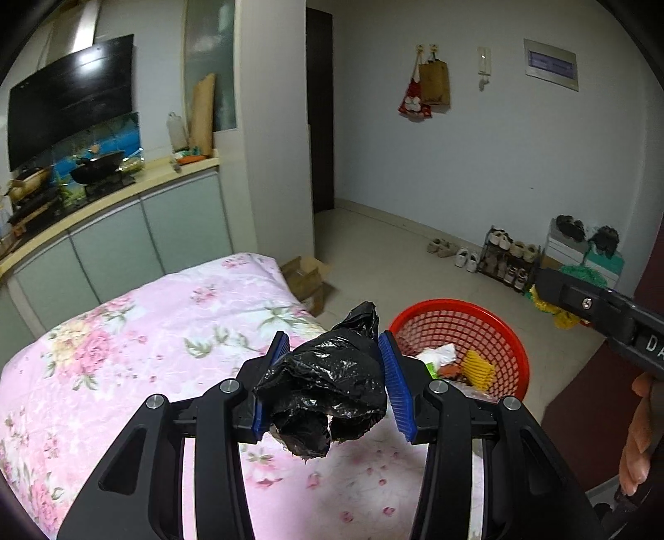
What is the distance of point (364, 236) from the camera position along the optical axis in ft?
6.591

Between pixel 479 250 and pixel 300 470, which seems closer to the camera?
pixel 300 470

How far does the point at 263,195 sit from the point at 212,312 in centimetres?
75.7

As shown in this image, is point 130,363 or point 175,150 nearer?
point 130,363

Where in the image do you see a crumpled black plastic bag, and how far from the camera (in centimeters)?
(327, 382), 7.9 centimeters

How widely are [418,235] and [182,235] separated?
1731mm

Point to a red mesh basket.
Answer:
(505, 332)

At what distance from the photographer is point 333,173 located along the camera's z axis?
7.817 ft

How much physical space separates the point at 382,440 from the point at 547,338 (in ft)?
4.908

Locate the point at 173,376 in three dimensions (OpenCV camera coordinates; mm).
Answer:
(-180, 114, 235)

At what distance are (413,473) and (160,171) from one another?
1.358 m

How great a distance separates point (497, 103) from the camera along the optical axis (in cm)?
112.1

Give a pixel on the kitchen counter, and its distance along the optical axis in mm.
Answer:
(124, 195), 746 mm

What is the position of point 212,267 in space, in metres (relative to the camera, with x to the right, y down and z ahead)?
(-0.209, -0.015, 0.417)

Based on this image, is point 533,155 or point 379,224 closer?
point 533,155

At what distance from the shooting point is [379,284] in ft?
4.933

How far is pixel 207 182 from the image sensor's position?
1009mm

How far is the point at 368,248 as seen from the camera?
185.3cm

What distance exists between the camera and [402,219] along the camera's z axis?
212.6 cm

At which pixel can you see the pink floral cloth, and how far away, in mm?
(145, 354), 253 mm

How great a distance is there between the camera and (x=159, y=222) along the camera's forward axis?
0.913 meters
